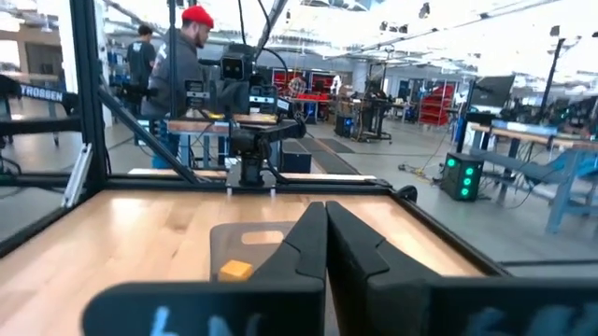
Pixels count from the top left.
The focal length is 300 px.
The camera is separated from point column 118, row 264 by 43.1 cm.
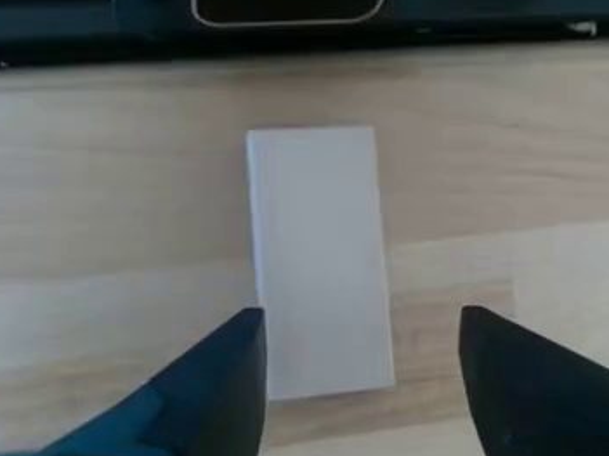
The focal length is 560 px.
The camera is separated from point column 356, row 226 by 13.3 cm.
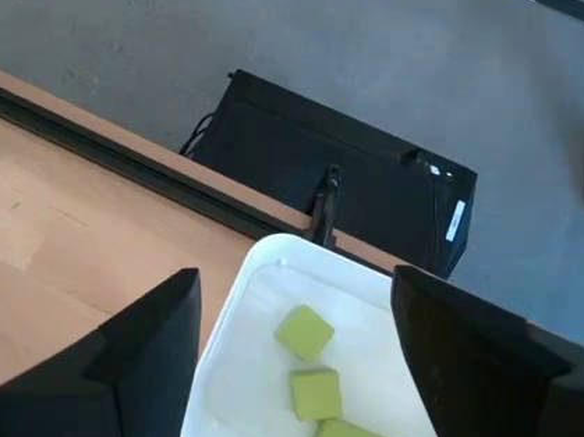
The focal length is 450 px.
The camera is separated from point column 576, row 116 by 144.7 cm.
